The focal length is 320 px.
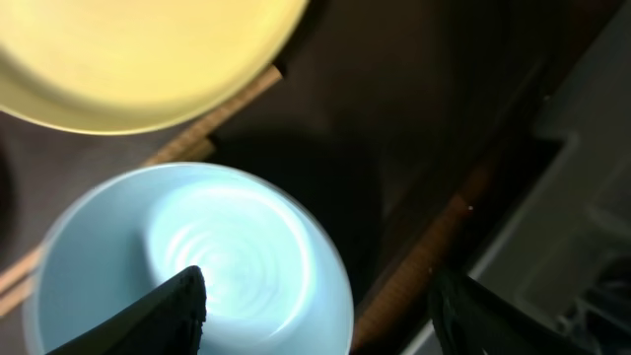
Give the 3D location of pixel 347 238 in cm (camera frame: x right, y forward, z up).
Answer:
(1.8, 16.2, -3.1)

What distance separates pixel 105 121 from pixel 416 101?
0.144 meters

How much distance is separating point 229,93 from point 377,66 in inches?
2.77

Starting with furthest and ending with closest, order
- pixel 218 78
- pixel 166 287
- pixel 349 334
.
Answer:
pixel 218 78, pixel 349 334, pixel 166 287

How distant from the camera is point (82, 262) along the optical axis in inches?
4.92

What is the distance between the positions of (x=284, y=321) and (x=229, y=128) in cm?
9.8

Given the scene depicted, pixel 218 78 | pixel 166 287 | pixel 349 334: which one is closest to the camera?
pixel 166 287

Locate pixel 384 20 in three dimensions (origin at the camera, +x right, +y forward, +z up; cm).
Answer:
(3.4, 15.0, 7.3)

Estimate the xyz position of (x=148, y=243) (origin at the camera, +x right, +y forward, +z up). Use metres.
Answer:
(-0.077, 0.150, -0.032)

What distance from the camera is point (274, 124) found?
6.07 inches

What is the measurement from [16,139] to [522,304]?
0.241 m

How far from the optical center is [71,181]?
15.3cm

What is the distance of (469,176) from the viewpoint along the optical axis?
0.525 ft

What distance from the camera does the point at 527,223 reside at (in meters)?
0.137

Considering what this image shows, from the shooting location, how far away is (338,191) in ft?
0.521

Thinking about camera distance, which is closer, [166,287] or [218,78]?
[166,287]

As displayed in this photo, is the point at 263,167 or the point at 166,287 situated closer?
the point at 166,287

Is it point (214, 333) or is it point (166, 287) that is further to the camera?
point (214, 333)

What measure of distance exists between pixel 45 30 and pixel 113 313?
132 millimetres

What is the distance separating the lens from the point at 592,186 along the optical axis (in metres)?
0.130

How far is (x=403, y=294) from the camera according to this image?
0.546 feet

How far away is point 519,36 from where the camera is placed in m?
0.153

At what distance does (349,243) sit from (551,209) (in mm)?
90
